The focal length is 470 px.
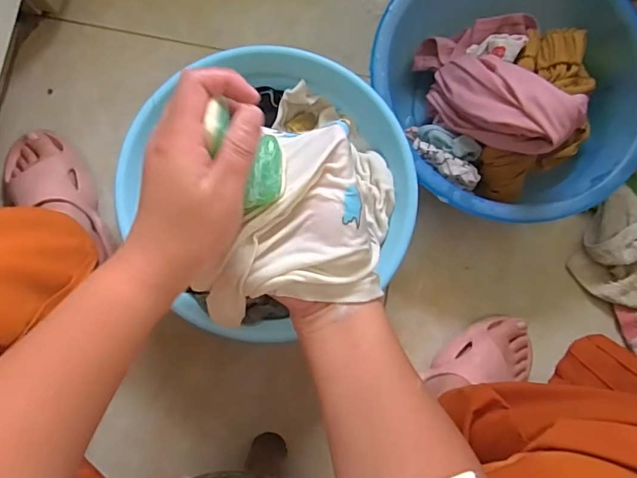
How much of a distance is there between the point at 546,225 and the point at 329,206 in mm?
519

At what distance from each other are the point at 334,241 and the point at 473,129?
377 millimetres

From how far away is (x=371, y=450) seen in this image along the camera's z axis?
288mm

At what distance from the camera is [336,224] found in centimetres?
29.3

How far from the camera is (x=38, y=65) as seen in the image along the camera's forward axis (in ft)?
2.215

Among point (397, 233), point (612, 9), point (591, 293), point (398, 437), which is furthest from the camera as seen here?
point (591, 293)

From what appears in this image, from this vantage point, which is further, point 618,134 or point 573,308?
point 573,308

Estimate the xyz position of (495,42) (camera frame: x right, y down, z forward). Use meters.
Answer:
(0.236, -0.261, 0.612)

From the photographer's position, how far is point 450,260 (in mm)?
688

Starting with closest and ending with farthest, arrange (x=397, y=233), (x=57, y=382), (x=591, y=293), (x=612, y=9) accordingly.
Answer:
1. (x=57, y=382)
2. (x=397, y=233)
3. (x=612, y=9)
4. (x=591, y=293)

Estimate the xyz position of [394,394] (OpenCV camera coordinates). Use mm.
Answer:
(47, 97, 294)

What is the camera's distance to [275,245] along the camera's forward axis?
0.297 meters

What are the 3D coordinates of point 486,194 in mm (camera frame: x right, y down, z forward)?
(221, -59, 609)

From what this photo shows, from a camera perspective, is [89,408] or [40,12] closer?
[89,408]

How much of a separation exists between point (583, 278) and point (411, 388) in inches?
20.66

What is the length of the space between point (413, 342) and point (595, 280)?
29.0 centimetres

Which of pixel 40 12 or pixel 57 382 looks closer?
pixel 57 382

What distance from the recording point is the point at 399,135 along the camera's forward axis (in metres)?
0.560

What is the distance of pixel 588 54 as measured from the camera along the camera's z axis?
66.6 cm

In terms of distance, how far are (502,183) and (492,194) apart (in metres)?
0.022

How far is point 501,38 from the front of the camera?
61.2 centimetres

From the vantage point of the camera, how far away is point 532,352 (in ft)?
2.220

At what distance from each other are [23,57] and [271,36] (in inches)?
14.19
